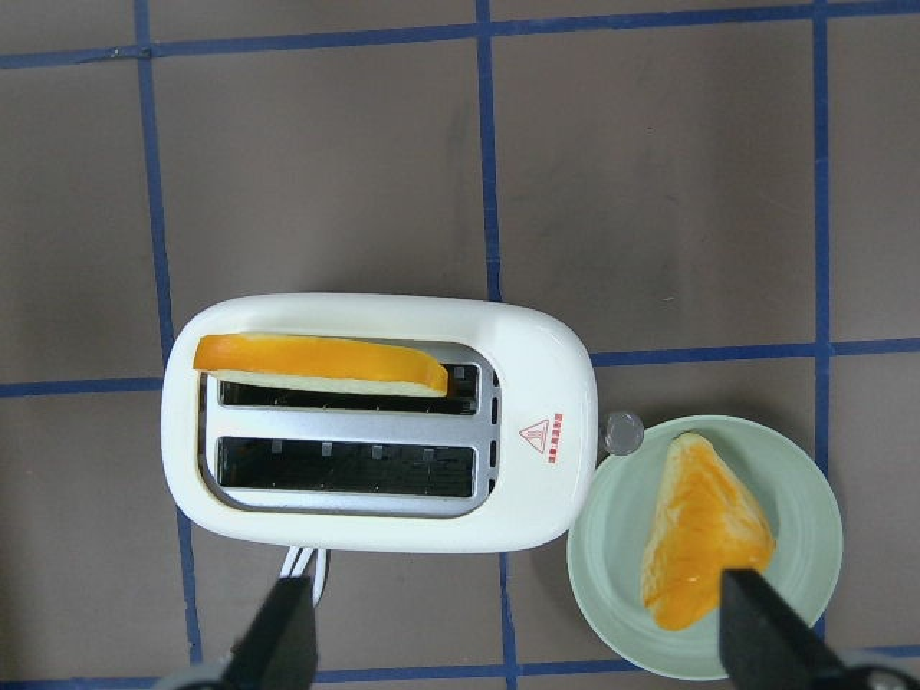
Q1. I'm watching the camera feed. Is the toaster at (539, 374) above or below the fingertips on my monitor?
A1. above

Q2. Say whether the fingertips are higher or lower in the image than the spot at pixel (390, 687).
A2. higher

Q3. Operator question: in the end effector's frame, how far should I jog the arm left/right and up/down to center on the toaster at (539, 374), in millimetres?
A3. 25 millimetres to the right and 28 millimetres up

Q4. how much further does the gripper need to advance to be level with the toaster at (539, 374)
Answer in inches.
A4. 6.8 inches

